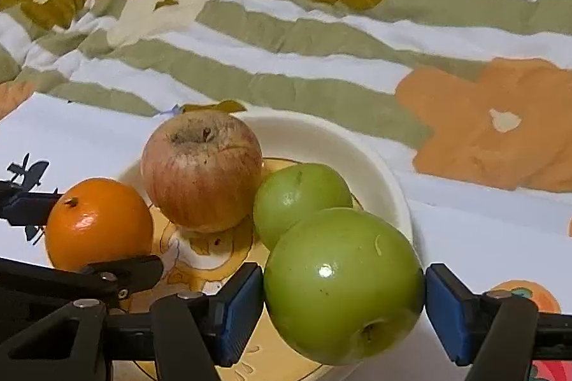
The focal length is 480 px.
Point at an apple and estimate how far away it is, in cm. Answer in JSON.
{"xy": [341, 281], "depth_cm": 12.0}
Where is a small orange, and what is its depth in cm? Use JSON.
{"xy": [101, 220], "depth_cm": 20.5}
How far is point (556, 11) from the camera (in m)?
0.625
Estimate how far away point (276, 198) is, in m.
0.235
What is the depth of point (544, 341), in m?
0.086
